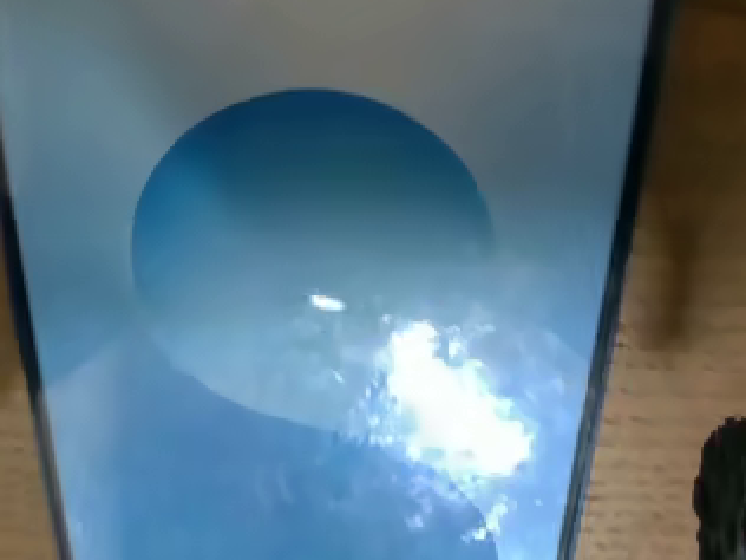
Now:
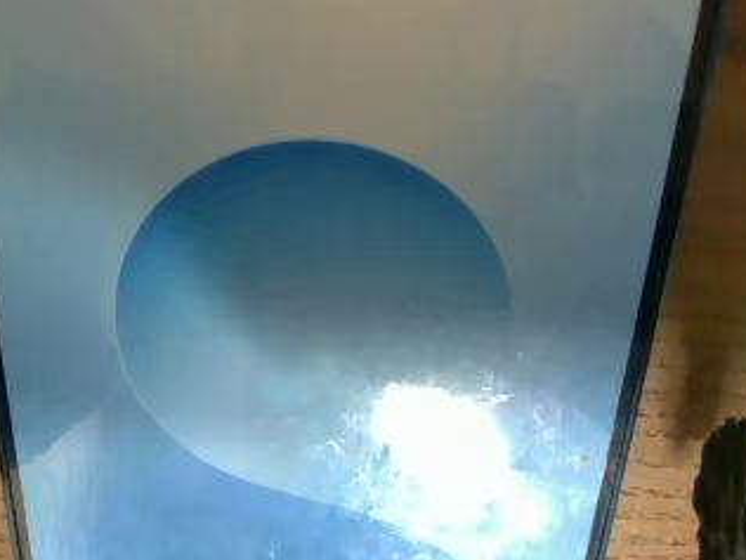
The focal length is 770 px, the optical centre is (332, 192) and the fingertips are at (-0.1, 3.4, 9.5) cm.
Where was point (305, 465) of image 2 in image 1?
[308, 395]
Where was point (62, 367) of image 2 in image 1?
[83, 304]
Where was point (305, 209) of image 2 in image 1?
[304, 153]
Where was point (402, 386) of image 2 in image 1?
[396, 319]
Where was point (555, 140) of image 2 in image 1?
[530, 89]
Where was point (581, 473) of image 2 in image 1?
[564, 397]
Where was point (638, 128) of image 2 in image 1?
[604, 78]
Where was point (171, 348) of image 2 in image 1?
[182, 285]
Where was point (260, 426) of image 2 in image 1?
[266, 359]
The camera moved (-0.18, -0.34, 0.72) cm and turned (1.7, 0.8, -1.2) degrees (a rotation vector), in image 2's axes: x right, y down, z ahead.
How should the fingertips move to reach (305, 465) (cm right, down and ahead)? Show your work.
Match in image 1: (308, 395)
Lens distortion: small
Corrected for the turn = (308, 395) rotated by (-1.7, -0.8, 1.2) degrees = (292, 419)
Shift in y = 419 − 465 = -46 px
Pixels from centre = 419 − 192 = 227 px
Depth = (focal length × move down − pixels from centre × move ahead) / shift = (770 × (-0.34) − 227 × 0.72) / (-46) = (-261.8 − 163.44) / (-46) = -425.24 / (-46) = 9.2 cm
Right of the camera = (x − centre x) × depth / focal length = (305 − 332) × 9.2 / 770 = -0.3 cm
Down from the camera = (y − centre y) × depth / focal length = (465 − 192) × 9.2 / 770 = 3.3 cm
From the fingertips = (right, down, depth) − fingertips = (-0.3, 3.3, 9.2) − (-0.1, 3.4, 9.5) = (-0.2, -0.1, -0.3) cm
Between the fingers? yes
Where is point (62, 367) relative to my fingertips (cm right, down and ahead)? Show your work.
Match in image 1: (83, 304)
Lens distortion: small
Corrected for the turn = (83, 304) rotated by (-1.7, -0.8, 1.2) degrees = (67, 323)
Shift in y = 323 − 367 = -44 px
Pixels from centre = 323 − 192 = 131 px
Depth = (focal length × move down − pixels from centre × move ahead) / shift = (770 × (-0.34) − 131 × 0.72) / (-44) = (-261.8 − 94.32) / (-44) = -356.12 / (-44) = 8.1 cm
Right of the camera = (x − centre x) × depth / focal length = (62 − 332) × 8.1 / 770 = -2.8 cm
Down from the camera = (y − centre y) × depth / focal length = (367 − 192) × 8.1 / 770 = 1.8 cm
From the fingertips = (right, down, depth) − fingertips = (-2.8, 1.8, 8.1) − (-0.1, 3.4, 9.5) = (-2.7, -1.6, -1.4) cm
Between the fingers? no
